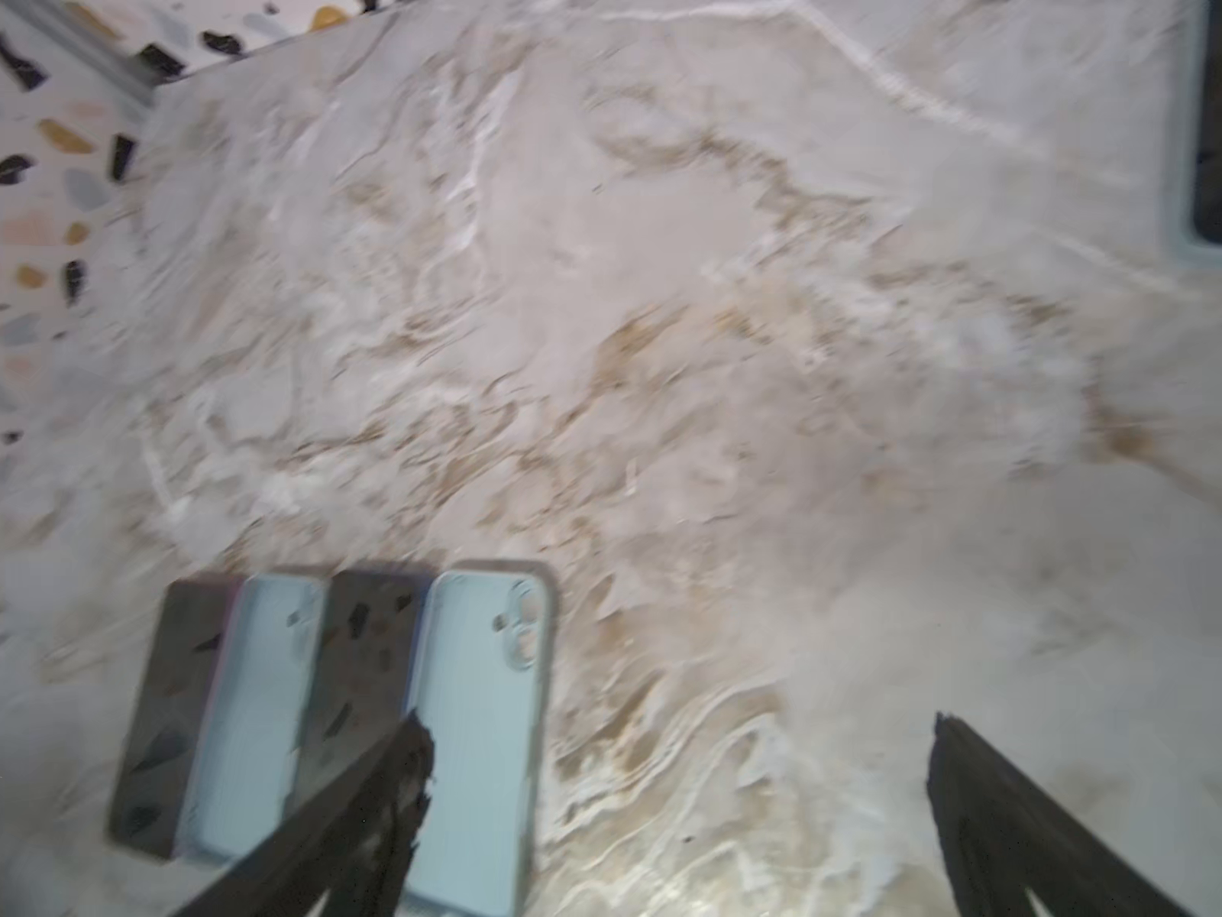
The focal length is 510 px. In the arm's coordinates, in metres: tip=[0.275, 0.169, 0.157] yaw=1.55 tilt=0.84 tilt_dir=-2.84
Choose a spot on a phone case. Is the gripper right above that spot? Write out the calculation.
Phone case: at (263, 679)
Where the gripper would land: (781, 680)
Error right in the image ≈ -0.312 m
Error up in the image ≈ -0.005 m
Image right, in the arm's axes = (cos(yaw), sin(yaw)) = (cos(1.55), sin(1.55)) = (0.021, 1.000)
Image up, in the arm's axes = (-sin(yaw), cos(yaw)) = (-1.000, 0.021)
Move = error right × image right + error up × image up = -0.312 × (0.021, 1.000) + (-0.005) × (-1.000, 0.021) = (-0.002, -0.312) m
Target = tip + move = (0.275, 0.169) + (-0.002, -0.312) = (0.273, -0.143) m
Length of the move = √((-0.002)² + (-0.312)²) = 0.312 m
Lined up (within 0.02 m)? 0.312 ≥ 0.02, so no
